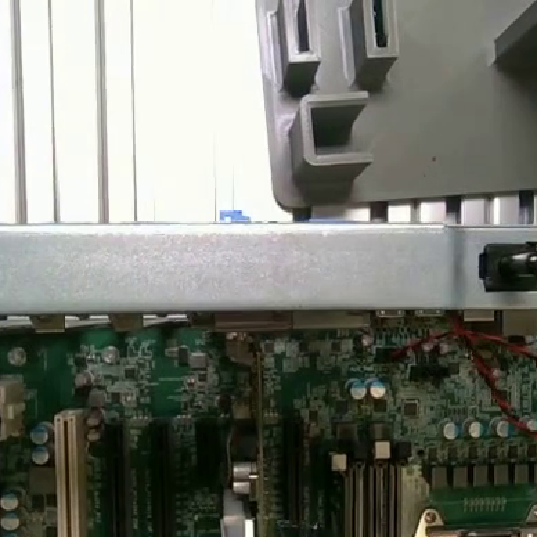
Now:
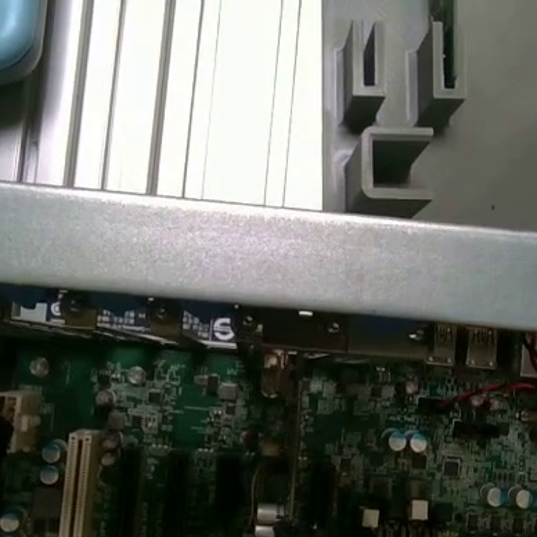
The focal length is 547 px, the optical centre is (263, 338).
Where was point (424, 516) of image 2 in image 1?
[387, 455]
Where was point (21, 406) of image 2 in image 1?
[5, 396]
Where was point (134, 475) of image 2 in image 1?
[120, 446]
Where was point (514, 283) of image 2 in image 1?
[417, 269]
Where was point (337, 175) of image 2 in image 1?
[281, 140]
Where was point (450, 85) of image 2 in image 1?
[382, 43]
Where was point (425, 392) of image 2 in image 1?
[381, 342]
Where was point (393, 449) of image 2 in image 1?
[355, 397]
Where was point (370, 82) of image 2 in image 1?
[304, 47]
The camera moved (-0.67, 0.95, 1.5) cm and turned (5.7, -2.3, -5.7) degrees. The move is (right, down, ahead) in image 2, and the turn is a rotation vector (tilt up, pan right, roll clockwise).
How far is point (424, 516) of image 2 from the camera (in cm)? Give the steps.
Same point in image 1: (387, 455)
Lens distortion: small
With the camera's turn undone = (387, 455) rotated by (-5.7, 2.3, 5.7) degrees = (399, 528)
Disparity in x = 399 − 424 = -25 px
Pixels from centre = 399 − 263 = 136 px
Depth = (focal length × move right − pixels from centre × move ahead) ÷ disparity = (547 × (-0.67) − 136 × 1.5) ÷ (-25) = (-366.49 − 204) ÷ (-25) = -570.49 ÷ (-25) = 22.8 cm
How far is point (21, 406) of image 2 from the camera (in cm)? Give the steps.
Same point in image 1: (5, 396)
Lens distortion: small
With the camera's turn undone = (5, 396) rotated by (-5.7, 2.3, 5.7) degrees = (21, 425)
Disparity in y = 425 − 406 = 19 px
Pixels from centre = 425 − 338 = 87 px
Depth = (focal length × move down − pixels from centre × move ahead) ÷ disparity = (547 × 0.95 − 87 × 1.5) ÷ 19 = (519.65 − 130.5) ÷ 19 = 389.15 ÷ 19 = 20.5 cm
